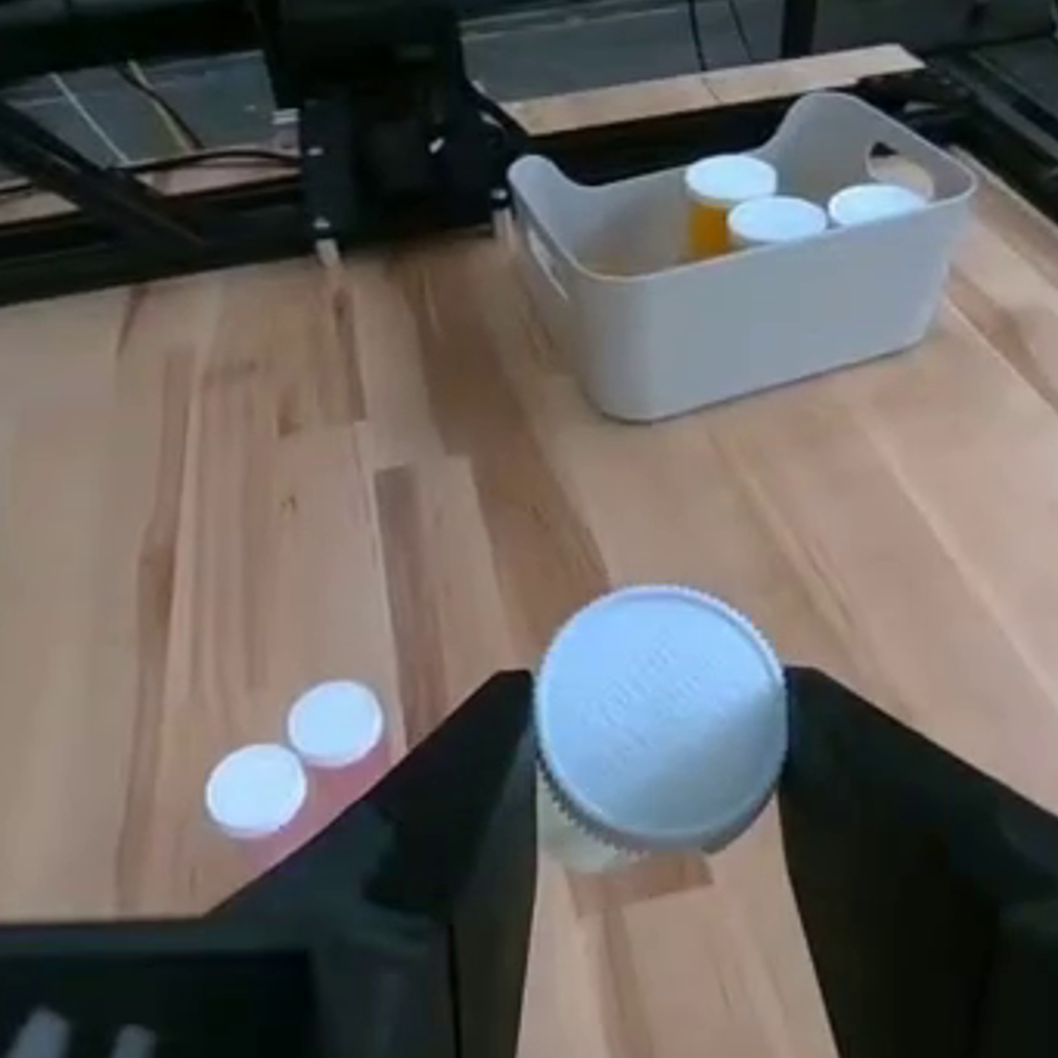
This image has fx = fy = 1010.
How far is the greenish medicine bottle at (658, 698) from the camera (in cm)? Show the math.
True span ≈ 2.8 cm
Opposite edges: (652, 584), (667, 851)
Span in the image = √((667 − 652)² + (851 − 584)²) = 267 px
Depth = focal length × true span ÷ span in the image = 1010 × 2.8 ÷ 267 = 10.6 cm
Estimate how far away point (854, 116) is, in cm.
51.5
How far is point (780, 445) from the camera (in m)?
0.452
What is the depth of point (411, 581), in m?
0.407
